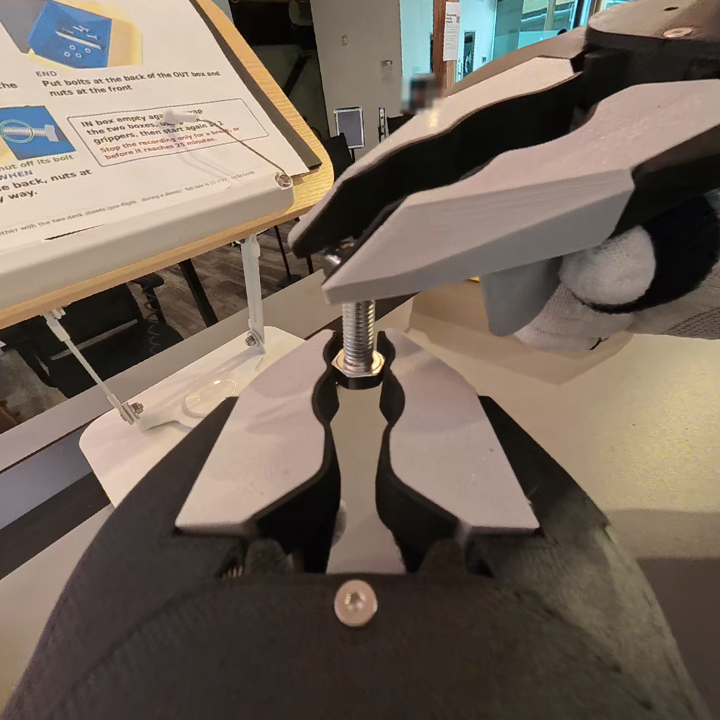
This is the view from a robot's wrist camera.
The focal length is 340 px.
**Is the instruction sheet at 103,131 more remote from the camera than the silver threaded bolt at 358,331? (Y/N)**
Y.

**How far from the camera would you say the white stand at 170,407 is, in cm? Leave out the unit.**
33.1

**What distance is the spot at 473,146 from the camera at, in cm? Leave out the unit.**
10.1

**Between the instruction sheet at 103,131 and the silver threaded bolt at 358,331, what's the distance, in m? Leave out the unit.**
0.251

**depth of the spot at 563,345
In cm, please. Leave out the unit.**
15.9

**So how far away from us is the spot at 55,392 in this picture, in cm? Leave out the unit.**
231.8

